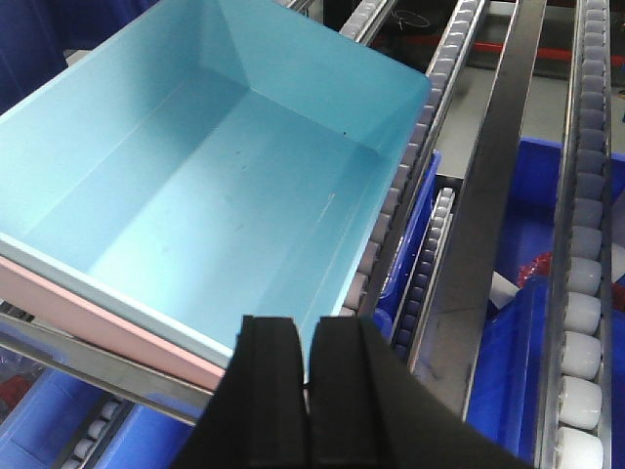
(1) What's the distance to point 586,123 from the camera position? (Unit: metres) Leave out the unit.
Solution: 0.492
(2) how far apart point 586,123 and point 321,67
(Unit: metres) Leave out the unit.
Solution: 0.273
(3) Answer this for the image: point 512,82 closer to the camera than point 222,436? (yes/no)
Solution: no
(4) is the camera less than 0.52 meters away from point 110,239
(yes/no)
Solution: yes
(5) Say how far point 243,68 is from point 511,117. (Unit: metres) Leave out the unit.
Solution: 0.296
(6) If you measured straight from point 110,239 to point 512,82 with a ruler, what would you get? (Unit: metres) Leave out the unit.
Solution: 0.476
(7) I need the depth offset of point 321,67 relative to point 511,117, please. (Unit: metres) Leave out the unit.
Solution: -0.075
